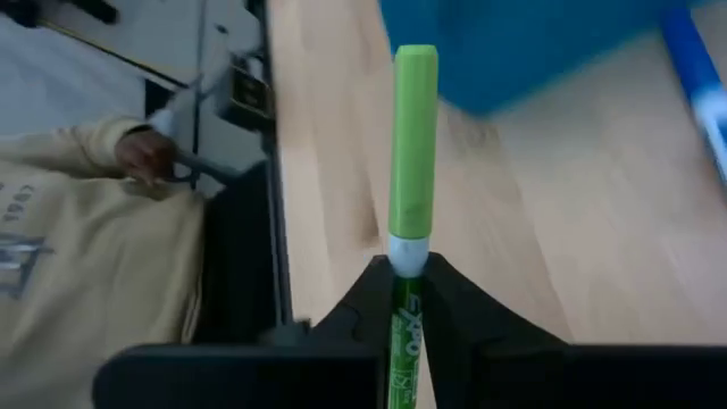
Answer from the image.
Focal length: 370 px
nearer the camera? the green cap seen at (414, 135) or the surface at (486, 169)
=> green cap seen at (414, 135)
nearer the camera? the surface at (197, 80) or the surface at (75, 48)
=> surface at (75, 48)
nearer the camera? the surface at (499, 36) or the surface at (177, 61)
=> surface at (499, 36)
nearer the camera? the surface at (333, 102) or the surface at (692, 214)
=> surface at (692, 214)
